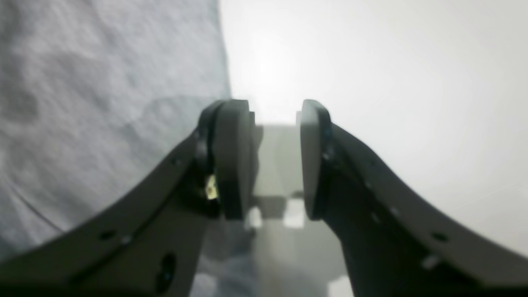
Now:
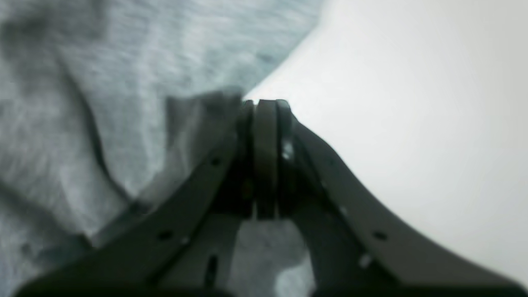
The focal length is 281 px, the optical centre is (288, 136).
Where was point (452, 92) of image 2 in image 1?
[345, 17]
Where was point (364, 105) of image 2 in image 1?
[251, 47]
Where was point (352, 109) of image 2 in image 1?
[239, 53]
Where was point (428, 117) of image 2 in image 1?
[325, 47]
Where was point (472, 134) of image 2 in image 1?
[382, 57]
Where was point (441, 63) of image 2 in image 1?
out of view
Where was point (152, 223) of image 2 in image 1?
on the gripper
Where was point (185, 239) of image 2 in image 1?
on the gripper
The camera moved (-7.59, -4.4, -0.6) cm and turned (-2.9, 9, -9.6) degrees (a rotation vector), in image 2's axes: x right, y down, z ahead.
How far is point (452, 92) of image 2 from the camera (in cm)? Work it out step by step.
Same point in image 1: (345, 17)
Lens distortion: small
Without the rotation = (345, 17) rotated by (2.9, -9, 9.6) degrees = (321, 11)
Shift in x = 321 - 452 = -131 px
Pixels from centre = 321 - 288 = 33 px
Depth = (focal length × move right - pixels from centre × move ahead) / shift = (281 × (-7.59) - 33 × (-0.6)) / (-131) = (-2132.79 - (-19.8)) / (-131) = -2112.99 / (-131) = 16.1 cm
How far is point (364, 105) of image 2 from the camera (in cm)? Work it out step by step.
Same point in image 1: (251, 47)
Lens distortion: small
Without the rotation = (251, 47) rotated by (2.9, -9, 9.6) degrees = (221, 19)
Shift in x = 221 - 364 = -143 px
Pixels from centre = 221 - 288 = -67 px
Depth = (focal length × move right - pixels from centre × move ahead) / shift = (281 × (-7.59) - (-67) × (-0.6)) / (-143) = (-2132.79 - 40.2) / (-143) = -2172.99 / (-143) = 15.2 cm
